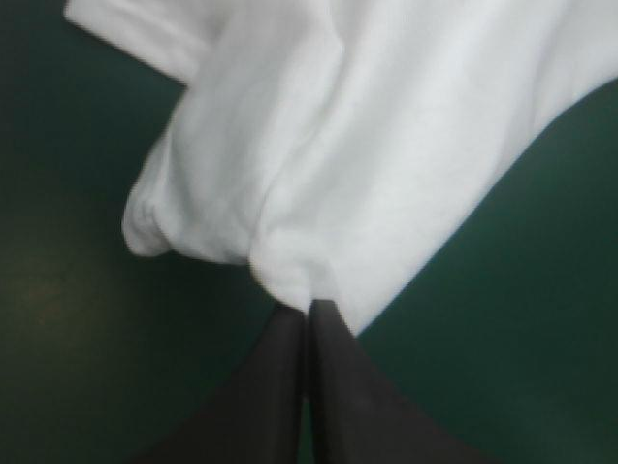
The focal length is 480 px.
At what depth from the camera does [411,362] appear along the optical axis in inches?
10.17

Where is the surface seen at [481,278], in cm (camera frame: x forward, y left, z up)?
(25.7, -9.1, -2.4)

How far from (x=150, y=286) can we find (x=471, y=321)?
0.165 metres

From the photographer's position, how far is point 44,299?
22.0 centimetres

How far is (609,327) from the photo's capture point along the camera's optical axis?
276 mm

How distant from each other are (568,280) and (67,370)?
0.259 m

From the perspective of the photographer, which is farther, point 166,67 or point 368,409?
point 166,67

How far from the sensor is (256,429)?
6.7 cm

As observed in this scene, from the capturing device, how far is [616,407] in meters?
0.287

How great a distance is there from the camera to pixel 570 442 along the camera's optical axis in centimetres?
28.5

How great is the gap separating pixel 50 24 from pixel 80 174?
0.064 metres

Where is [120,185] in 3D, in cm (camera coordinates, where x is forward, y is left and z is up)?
(21.6, 8.5, 2.1)

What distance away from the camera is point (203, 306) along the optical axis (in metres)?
0.234

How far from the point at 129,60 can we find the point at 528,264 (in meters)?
0.223

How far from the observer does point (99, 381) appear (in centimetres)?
23.2

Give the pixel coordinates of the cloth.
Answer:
(367, 146)

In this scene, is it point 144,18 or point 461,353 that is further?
point 461,353

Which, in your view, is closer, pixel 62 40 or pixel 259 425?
pixel 259 425
